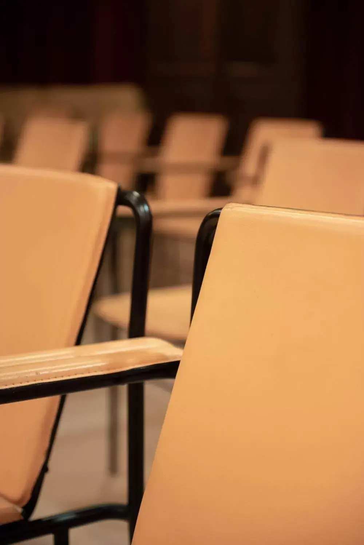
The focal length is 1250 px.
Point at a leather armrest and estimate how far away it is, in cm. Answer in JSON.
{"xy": [181, 206], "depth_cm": 352.0}
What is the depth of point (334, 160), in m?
3.091
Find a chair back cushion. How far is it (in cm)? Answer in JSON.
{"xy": [192, 152], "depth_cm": 487.0}
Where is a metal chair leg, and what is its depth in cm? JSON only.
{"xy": [114, 389], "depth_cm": 340.5}
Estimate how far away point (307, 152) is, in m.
3.154
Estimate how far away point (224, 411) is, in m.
2.183
